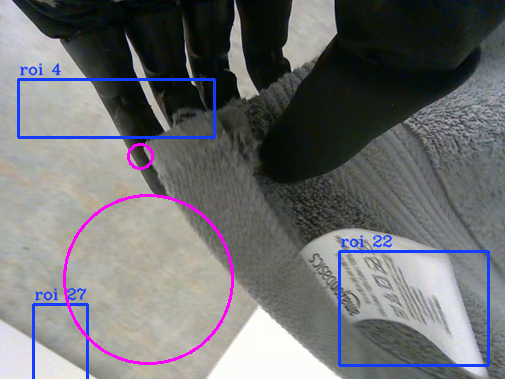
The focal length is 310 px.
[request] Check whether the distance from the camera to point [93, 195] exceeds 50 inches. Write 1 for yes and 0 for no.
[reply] 0
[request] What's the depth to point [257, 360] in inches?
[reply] 23.6 inches
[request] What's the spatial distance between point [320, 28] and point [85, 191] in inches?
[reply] 27.5 inches
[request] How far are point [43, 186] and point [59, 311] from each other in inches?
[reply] 9.8 inches
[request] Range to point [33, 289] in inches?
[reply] 23.4 inches
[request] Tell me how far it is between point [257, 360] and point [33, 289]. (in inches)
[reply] 17.8 inches
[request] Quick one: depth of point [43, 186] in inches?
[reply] 23.6 inches
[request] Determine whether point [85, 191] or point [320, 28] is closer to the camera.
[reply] point [85, 191]
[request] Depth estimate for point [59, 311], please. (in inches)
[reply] 23.9 inches
